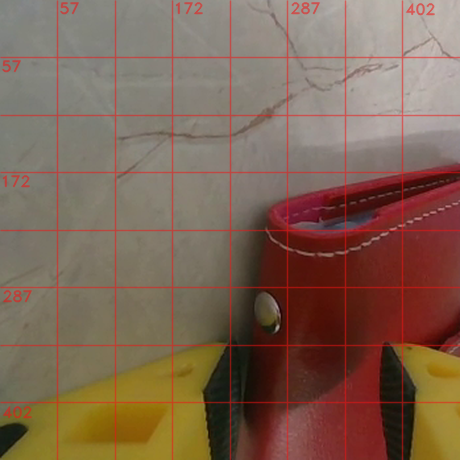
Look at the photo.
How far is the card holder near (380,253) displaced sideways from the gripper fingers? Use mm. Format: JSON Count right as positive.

{"right_mm": 12}

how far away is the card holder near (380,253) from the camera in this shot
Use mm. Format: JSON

{"answer_mm": 88}

